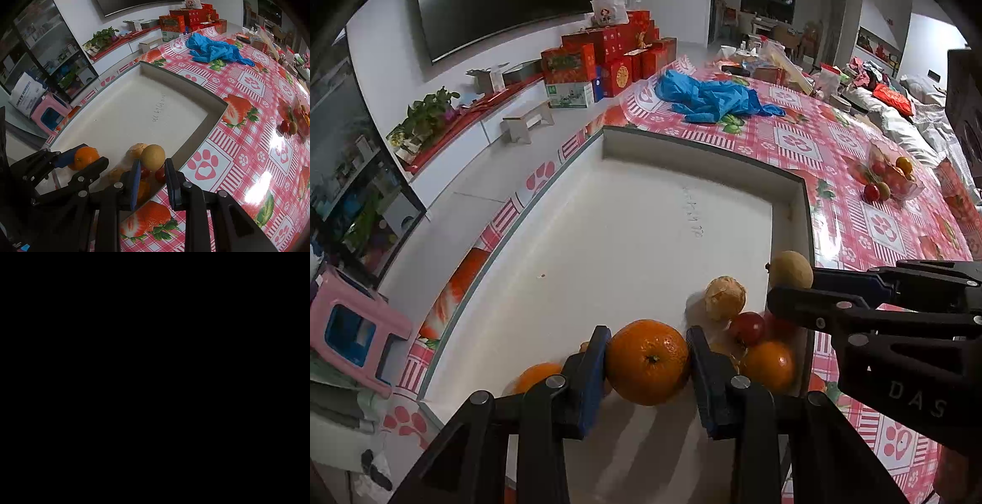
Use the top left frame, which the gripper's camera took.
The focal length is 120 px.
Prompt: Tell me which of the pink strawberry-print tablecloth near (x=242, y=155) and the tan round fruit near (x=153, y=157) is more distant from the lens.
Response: pink strawberry-print tablecloth

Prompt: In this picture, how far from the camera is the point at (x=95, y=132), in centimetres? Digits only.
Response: 21.5

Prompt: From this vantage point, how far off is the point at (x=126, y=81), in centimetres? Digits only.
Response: 24.8

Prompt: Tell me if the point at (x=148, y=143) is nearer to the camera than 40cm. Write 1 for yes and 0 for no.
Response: 1

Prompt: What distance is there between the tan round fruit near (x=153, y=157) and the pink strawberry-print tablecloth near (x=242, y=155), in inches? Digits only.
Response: 5.6

